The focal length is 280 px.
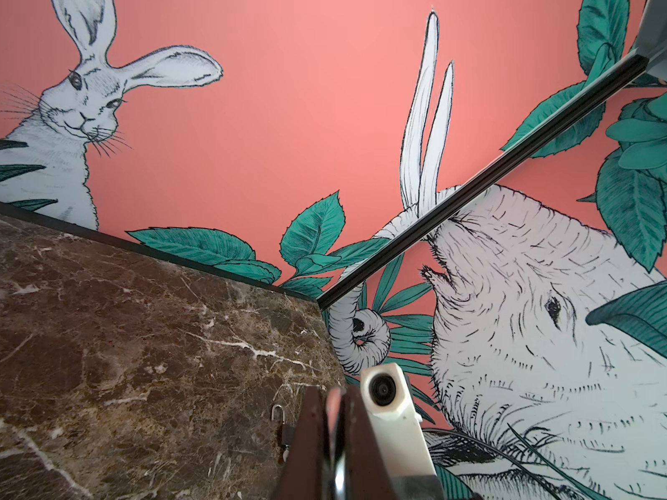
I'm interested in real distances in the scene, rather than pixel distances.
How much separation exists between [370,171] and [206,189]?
1.024 ft

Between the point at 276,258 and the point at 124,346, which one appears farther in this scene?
the point at 276,258

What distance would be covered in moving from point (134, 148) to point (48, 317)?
20.6 centimetres

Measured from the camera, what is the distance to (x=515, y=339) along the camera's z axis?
60.4 cm

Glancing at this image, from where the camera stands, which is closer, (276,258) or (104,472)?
(104,472)

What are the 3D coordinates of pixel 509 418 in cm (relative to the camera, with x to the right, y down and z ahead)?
(36.0, 32.1, 57.4)

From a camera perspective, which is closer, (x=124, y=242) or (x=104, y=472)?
(x=104, y=472)

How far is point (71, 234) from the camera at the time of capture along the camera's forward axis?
37.2cm

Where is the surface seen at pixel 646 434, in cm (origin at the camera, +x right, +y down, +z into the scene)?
(52.6, 28.9, 46.9)

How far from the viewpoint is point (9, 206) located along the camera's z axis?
0.350 metres

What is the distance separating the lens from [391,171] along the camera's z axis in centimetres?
59.9

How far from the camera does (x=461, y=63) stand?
1.555 feet

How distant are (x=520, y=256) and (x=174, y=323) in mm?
708

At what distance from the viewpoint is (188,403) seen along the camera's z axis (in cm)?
37.2

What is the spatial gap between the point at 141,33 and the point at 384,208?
1.720 ft

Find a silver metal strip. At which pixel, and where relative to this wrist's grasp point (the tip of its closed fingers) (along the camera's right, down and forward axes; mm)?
(337, 436), offset (0, -4, -23)

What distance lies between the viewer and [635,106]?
59.4cm

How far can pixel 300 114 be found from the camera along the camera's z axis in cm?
42.8
